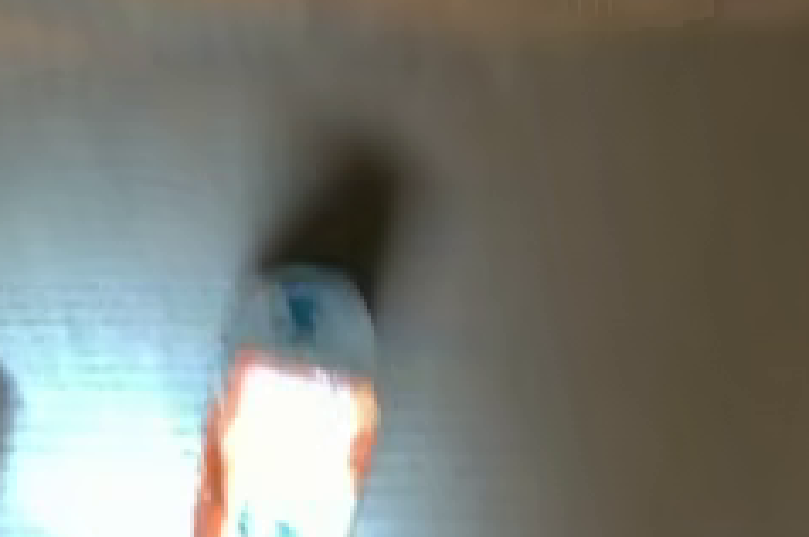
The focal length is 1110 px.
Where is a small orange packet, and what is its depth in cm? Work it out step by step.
Location: (287, 484)
Edges: (198, 478), (359, 505)
Span in pixels = √((359 − 198)² + (505 − 478)²) = 163 px
Physical span ≈ 3.0 cm
Distance from the camera = focal length × physical span / span in pixels = 1110 × 3.0 / 163 = 20.4 cm
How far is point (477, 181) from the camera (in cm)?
23.4
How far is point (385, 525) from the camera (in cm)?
25.5
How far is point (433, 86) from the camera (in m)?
0.229
